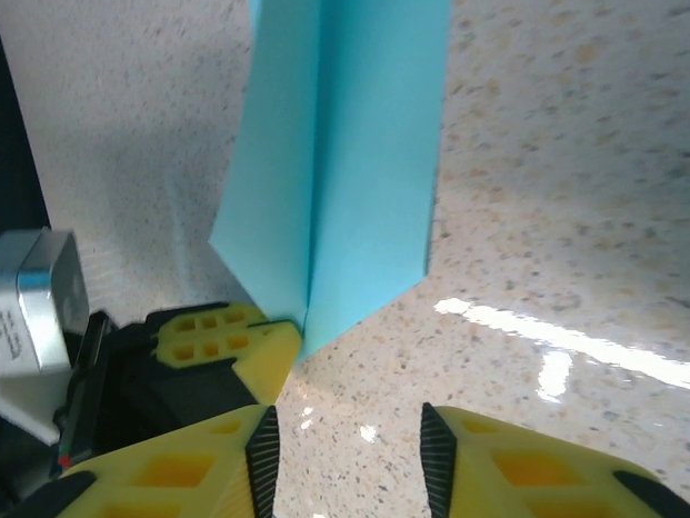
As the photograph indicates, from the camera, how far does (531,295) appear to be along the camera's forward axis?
0.13m

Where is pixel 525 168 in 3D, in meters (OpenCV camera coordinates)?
(0.050, -0.025, 0.120)

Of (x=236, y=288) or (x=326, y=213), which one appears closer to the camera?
(x=326, y=213)

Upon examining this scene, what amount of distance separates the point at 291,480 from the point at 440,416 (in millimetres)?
225

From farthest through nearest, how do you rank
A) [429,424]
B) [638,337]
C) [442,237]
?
[442,237]
[638,337]
[429,424]

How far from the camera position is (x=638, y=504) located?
5.4 cm

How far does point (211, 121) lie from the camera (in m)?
0.23

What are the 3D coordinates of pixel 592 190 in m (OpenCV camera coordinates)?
(0.062, -0.017, 0.109)

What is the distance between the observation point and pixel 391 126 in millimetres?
148

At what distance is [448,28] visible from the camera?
126 mm

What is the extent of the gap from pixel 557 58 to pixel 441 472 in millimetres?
99

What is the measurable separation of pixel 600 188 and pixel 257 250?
13.2cm

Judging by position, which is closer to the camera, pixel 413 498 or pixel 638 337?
pixel 638 337

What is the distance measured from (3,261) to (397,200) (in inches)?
5.32

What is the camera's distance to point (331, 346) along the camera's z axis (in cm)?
20.5

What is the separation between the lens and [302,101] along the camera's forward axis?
0.17 m

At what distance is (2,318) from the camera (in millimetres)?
140

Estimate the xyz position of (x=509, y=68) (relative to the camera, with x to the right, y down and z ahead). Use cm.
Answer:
(4.4, -5.1, 11.6)

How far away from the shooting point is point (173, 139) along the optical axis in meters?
0.27

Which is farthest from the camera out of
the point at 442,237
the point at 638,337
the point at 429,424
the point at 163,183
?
the point at 163,183

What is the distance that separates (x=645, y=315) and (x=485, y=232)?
47 millimetres

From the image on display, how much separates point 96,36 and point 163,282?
19.0cm

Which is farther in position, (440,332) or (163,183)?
(163,183)
